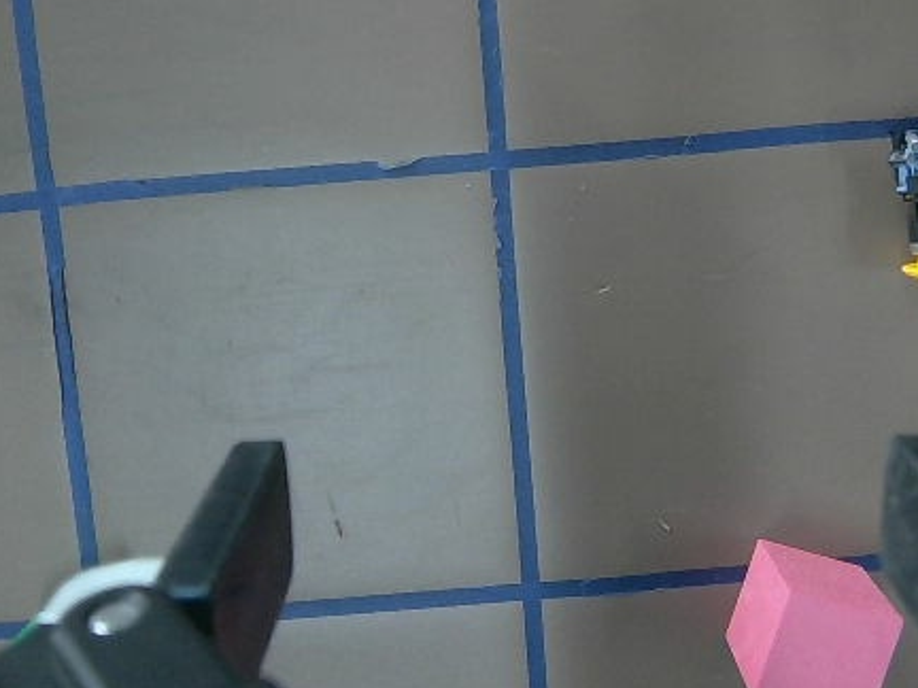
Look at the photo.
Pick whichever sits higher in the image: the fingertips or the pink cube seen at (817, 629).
The fingertips

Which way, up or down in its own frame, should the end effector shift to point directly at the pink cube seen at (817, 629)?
Down

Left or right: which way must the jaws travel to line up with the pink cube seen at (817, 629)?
Right

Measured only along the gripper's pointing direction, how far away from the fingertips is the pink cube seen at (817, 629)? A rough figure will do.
Around 0.28 meters

